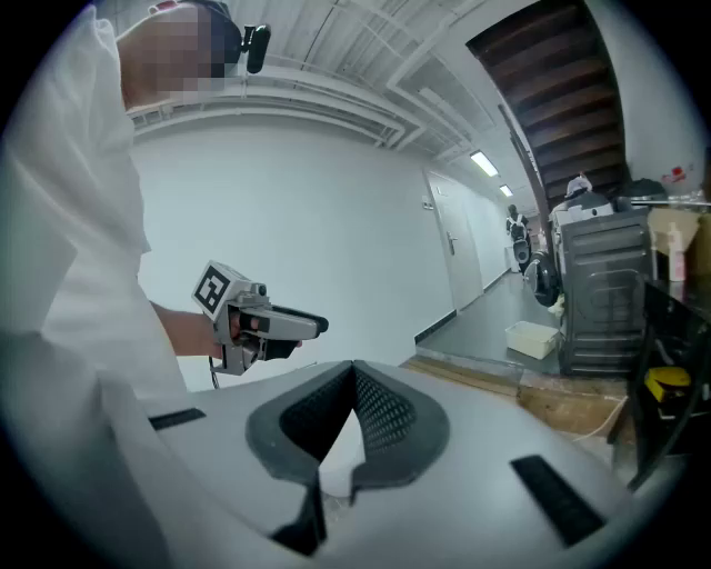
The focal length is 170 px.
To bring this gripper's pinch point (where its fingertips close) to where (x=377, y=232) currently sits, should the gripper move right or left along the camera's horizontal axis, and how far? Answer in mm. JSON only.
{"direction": "right", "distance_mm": 206}

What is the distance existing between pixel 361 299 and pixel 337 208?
772 mm

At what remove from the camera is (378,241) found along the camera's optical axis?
1.48m

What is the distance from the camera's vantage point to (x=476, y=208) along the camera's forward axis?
114.40 inches

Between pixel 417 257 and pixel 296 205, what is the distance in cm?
128.8

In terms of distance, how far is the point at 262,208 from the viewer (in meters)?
1.02

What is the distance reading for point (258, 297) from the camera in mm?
230

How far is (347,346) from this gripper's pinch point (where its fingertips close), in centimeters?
122.1

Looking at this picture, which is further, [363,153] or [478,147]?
[478,147]

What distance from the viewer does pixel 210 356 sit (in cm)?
19.3

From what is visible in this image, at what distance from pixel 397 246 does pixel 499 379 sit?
141.6 centimetres

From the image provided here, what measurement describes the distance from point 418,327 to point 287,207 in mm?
1620

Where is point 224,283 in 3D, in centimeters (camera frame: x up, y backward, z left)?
(-0.2, -18.2, 16.5)

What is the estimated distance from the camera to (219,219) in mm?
881

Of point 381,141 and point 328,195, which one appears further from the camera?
point 381,141

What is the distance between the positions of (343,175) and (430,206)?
125.5 cm

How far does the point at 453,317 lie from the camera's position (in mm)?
2024

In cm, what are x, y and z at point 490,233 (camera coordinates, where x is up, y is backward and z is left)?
(111.7, -318.0, -311.2)

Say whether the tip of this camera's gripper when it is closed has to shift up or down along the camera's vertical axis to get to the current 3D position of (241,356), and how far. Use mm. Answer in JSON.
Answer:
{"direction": "down", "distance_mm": 46}

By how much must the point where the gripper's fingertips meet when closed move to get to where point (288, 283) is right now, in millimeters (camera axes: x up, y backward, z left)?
(43, -974, 442)

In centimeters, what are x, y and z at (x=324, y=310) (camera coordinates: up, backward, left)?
(-20.3, -118.6, 21.8)

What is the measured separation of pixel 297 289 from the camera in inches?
43.58

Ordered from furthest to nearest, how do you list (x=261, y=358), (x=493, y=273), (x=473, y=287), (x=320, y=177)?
(x=493, y=273)
(x=473, y=287)
(x=320, y=177)
(x=261, y=358)

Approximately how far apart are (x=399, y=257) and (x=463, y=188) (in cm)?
260.2

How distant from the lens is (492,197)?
3.89m

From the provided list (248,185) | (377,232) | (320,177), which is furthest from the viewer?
(377,232)

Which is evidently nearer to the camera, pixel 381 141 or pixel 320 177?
pixel 320 177
